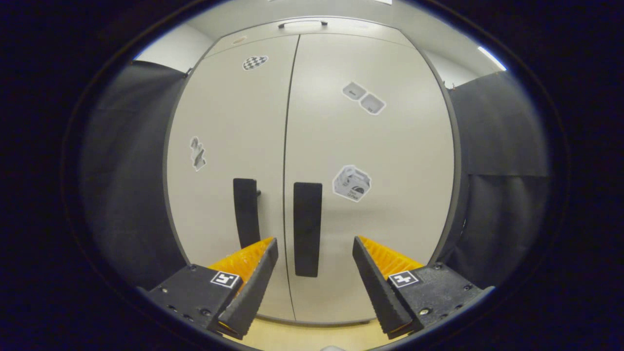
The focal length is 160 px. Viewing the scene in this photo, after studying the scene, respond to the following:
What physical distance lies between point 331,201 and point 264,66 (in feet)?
0.88

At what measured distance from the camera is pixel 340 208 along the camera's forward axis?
194 mm

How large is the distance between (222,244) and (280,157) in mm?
195

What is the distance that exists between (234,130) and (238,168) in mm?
65

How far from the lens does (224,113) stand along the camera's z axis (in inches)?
7.88

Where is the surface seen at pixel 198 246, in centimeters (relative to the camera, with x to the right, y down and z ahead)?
(-22.6, 15.8, 22.0)

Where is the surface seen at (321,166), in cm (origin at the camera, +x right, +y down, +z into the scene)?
(1.2, -1.3, 19.4)

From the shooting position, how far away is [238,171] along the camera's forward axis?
0.663 ft

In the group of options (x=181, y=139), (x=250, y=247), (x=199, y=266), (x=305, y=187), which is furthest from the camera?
(x=181, y=139)

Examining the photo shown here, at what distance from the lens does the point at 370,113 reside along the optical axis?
0.607 ft

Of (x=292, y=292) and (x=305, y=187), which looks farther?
(x=292, y=292)

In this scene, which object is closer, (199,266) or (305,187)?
(199,266)

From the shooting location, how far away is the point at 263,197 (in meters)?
0.20

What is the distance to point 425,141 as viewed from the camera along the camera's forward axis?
6.95 inches

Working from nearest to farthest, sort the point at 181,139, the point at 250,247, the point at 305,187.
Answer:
the point at 250,247 < the point at 305,187 < the point at 181,139

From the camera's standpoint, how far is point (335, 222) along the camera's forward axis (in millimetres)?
195

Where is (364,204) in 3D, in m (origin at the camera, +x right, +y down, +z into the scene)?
(0.068, 0.043, 0.190)

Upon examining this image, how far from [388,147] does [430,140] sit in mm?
75

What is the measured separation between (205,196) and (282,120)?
17.7cm

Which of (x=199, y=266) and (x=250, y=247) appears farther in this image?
(x=250, y=247)

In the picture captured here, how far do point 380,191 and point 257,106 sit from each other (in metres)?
0.21

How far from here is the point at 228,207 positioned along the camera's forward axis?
0.675 ft

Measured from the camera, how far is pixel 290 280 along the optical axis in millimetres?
210
